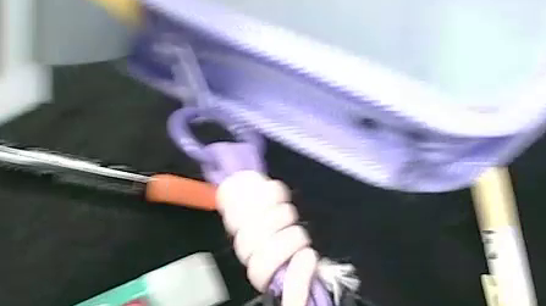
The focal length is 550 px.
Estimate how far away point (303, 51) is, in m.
0.14
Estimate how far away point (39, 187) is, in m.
0.21
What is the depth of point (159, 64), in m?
0.17
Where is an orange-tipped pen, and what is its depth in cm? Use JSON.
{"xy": [93, 174], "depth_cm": 21.7}
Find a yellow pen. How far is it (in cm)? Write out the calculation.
Position in the image: (507, 288)
Edge pixels: (486, 301), (534, 291)
Size in pixels = √((534 − 486)² + (301 − 291)²) = 49 px
Actual size ≈ 1.9 cm
Depth = focal length × actual size / size in pixels = 550 × 1.9 / 49 = 21.3 cm
